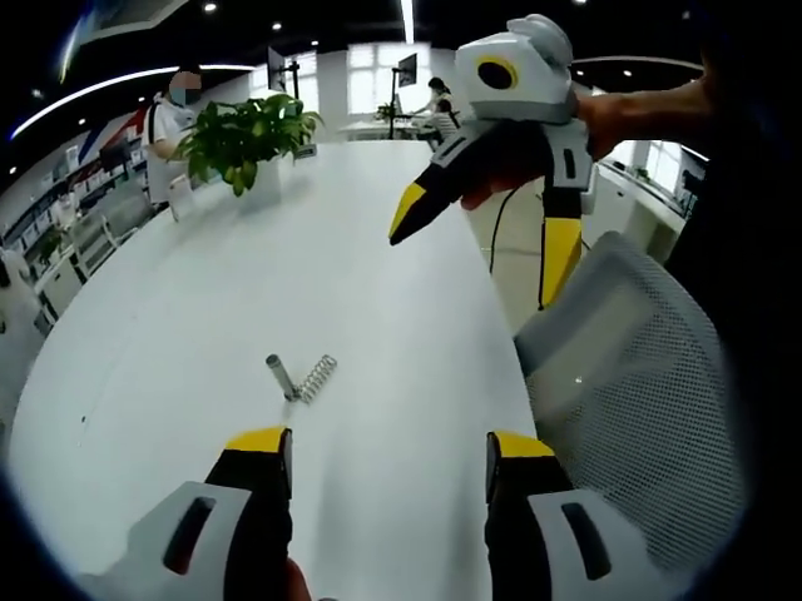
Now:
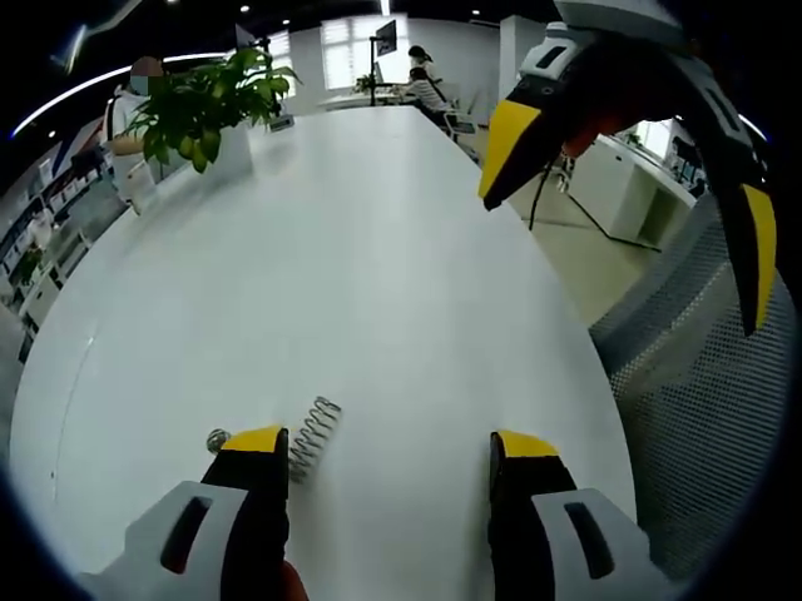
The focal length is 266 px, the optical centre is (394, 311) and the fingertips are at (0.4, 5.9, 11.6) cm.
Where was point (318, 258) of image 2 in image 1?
[336, 280]
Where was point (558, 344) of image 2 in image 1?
[489, 356]
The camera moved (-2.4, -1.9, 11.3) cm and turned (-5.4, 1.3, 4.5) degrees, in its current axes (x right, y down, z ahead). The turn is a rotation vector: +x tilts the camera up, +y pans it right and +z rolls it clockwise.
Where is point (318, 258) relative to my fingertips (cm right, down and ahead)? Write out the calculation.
In image 1: (336, 280)
Lens distortion: small
With the camera's turn undone = (336, 280) rotated by (5.4, -1.3, -4.5) degrees = (325, 259)
Disparity in x = 325 - 318 = 7 px, too small to triangulate
Estimated depth ≈ 23.6 cm
Right of the camera ≈ -7.0 cm
Down from the camera ≈ -5.0 cm
Offset = (right, down, depth) - fingertips = (-7.0, -5.0, 23.6) - (0.4, 5.9, 11.6) = (-7.4, -10.9, 12.0) cm
Would the fingertips close on that exact spot? no
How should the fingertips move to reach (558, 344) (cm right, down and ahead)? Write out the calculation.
In image 1: (489, 356)
Lens distortion: too large to triangulate
Estimated depth ≈ 16.7 cm
Right of the camera ≈ 12.0 cm
Down from the camera ≈ 2.4 cm
Offset = (right, down, depth) - fingertips = (12.0, 2.4, 16.7) - (0.4, 5.9, 11.6) = (11.6, -3.5, 5.1) cm
Would the fingertips close on that exact spot? no
